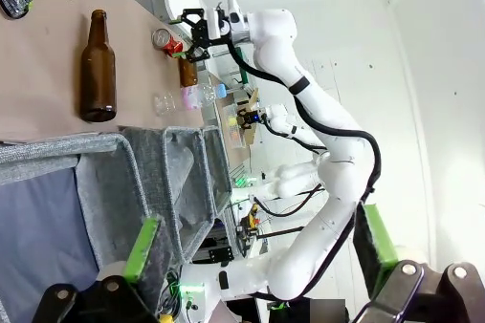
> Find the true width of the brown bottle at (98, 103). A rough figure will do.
In reality, the brown bottle at (98, 103) is 5 cm wide.
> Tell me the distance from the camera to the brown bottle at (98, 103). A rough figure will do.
Along the camera's viewing axis, the brown bottle at (98, 103) is 49 cm out.
